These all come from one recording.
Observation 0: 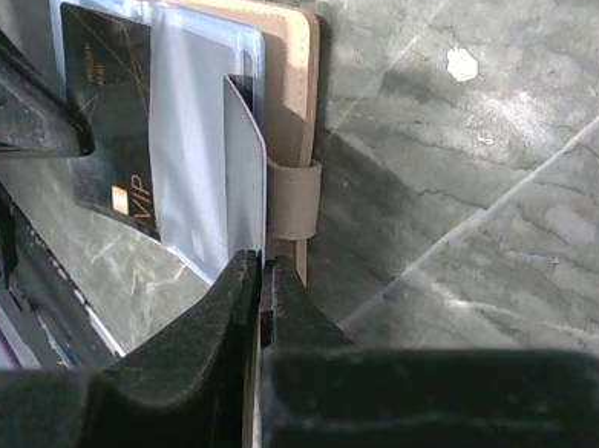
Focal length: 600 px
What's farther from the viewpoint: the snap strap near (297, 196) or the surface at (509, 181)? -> snap strap near (297, 196)
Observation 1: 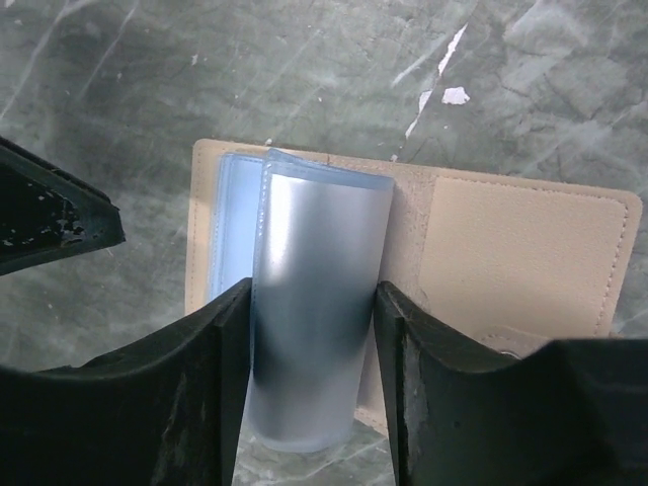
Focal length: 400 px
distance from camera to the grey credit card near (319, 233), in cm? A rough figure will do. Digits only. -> 12
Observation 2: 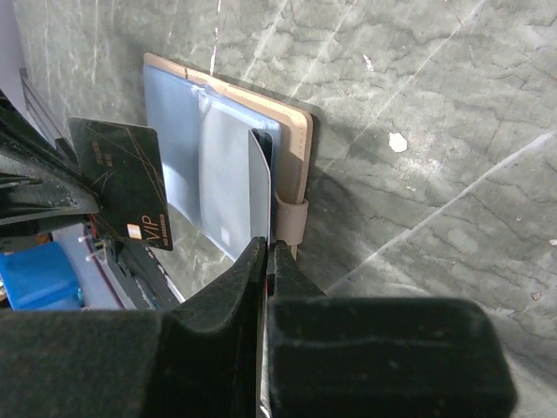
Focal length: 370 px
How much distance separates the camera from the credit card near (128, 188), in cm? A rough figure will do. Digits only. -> 22
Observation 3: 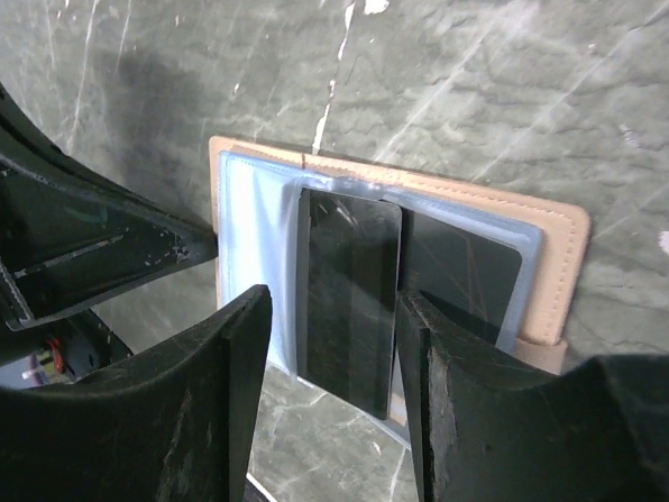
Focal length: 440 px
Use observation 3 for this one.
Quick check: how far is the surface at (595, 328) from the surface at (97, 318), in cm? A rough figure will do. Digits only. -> 34
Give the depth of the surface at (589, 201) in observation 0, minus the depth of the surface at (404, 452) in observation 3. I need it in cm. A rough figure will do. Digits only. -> -7
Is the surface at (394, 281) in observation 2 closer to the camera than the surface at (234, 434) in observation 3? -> No.
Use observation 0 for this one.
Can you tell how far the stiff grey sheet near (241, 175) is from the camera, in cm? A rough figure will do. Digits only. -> 17
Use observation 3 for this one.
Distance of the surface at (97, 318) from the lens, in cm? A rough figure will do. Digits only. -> 34
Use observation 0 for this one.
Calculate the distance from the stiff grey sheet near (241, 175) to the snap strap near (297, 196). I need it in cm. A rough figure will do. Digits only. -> 2
